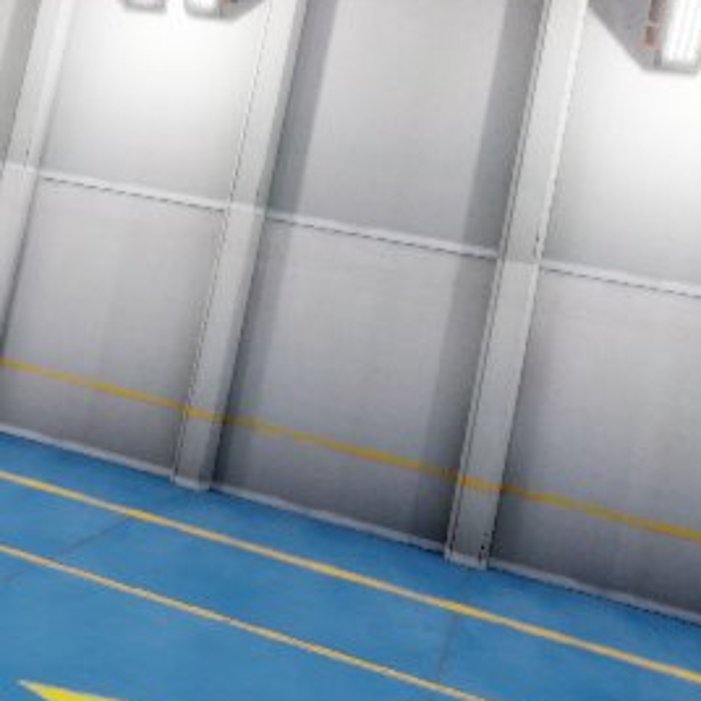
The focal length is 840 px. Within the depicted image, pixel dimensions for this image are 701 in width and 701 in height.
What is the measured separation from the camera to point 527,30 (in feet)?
36.6

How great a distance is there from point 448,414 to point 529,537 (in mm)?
1859

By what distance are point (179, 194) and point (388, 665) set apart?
7331 millimetres

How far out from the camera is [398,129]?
11.6 m

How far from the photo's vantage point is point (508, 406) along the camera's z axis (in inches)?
444

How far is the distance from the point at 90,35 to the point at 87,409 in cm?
587

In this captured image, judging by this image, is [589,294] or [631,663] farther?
[589,294]

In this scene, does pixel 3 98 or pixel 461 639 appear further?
pixel 3 98

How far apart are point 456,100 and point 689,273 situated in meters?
3.85

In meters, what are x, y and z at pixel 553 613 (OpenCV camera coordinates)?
(2.35, 2.96, 10.43)

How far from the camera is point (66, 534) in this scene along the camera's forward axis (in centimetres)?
964

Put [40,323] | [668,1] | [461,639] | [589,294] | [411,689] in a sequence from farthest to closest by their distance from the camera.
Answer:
[40,323] > [589,294] > [668,1] > [461,639] > [411,689]

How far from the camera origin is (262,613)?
8.71 m

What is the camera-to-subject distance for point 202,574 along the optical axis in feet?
30.7

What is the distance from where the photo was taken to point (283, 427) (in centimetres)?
1223

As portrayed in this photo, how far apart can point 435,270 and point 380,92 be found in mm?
2692

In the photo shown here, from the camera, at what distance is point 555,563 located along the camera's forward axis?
11.5 metres

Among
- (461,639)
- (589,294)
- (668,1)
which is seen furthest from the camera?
(589,294)

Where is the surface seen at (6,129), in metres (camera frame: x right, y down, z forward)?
(-5.59, -3.62, 13.07)

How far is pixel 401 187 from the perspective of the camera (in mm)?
11669

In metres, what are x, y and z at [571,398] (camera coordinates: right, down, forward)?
(2.89, 0.55, 11.31)

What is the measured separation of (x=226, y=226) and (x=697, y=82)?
6.76m
